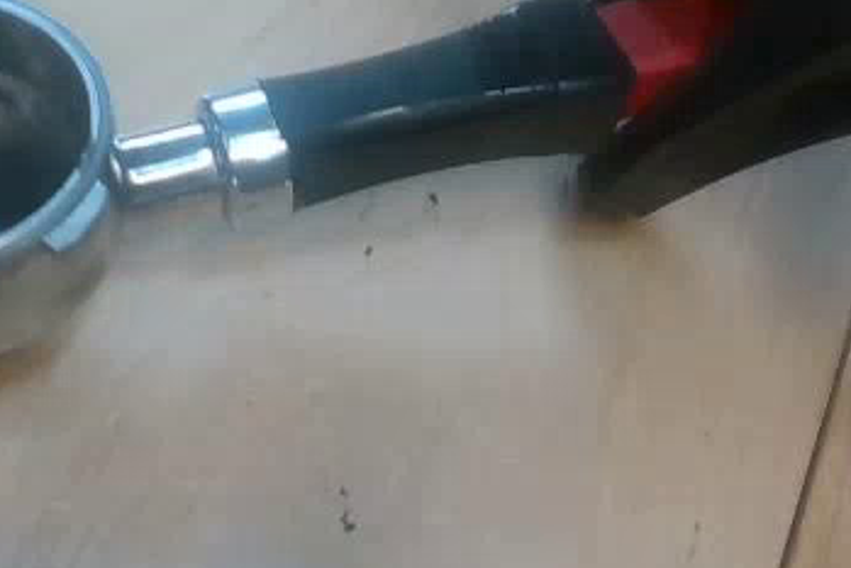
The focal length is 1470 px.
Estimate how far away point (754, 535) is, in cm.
29.9
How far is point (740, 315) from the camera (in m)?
0.328
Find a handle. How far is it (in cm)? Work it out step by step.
Pixel: (530, 81)
Edge pixels: (288, 154), (626, 57)
Span in pixels = √((626 - 288)² + (154 - 57)²) = 352 px
Real span ≈ 6.9 cm
Distance from the camera = focal length × real span / span in pixels = 1470 × 6.9 / 352 = 28.8 cm
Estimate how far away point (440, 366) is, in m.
0.300
